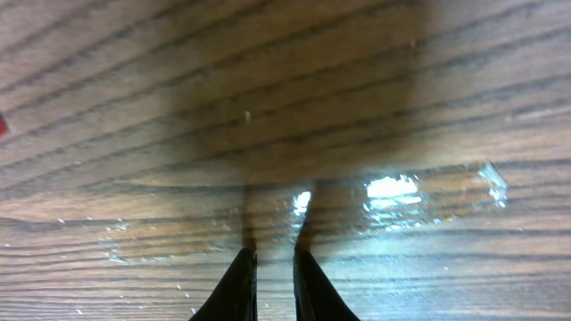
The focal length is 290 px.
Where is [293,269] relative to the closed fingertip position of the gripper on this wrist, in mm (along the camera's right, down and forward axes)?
(4, 3, 5)

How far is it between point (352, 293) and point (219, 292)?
2.18 inches

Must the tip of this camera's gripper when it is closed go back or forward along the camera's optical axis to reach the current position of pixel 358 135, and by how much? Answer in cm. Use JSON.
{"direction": "back", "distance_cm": 2.2}

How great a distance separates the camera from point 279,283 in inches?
4.10

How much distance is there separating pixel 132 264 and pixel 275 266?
0.06 meters

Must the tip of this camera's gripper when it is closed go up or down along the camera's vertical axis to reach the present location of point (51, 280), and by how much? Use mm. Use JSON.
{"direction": "down", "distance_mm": 18}

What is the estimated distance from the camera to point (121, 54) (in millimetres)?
71

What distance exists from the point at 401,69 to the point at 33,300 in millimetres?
181

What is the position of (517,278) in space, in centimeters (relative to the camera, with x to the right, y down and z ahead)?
(7.2, 3.7, 8.8)

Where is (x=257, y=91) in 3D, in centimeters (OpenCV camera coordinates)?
(-0.6, -1.7, 7.0)

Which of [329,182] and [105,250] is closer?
[329,182]

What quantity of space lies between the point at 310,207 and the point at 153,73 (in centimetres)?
5.6

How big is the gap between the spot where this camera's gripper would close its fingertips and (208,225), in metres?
0.03

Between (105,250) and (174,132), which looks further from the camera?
(105,250)

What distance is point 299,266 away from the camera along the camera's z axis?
82 millimetres

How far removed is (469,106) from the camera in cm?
6.6

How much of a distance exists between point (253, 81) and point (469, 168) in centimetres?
5.8

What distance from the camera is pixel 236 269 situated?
3.06 inches

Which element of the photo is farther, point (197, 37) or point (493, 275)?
point (493, 275)

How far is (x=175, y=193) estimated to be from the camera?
9.0 cm

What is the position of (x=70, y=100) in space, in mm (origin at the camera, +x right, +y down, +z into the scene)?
(-59, -16, 80)

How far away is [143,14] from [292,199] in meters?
0.06

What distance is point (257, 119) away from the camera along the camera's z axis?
0.243ft

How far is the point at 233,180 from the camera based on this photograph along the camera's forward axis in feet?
0.28

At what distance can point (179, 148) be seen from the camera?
0.08 m
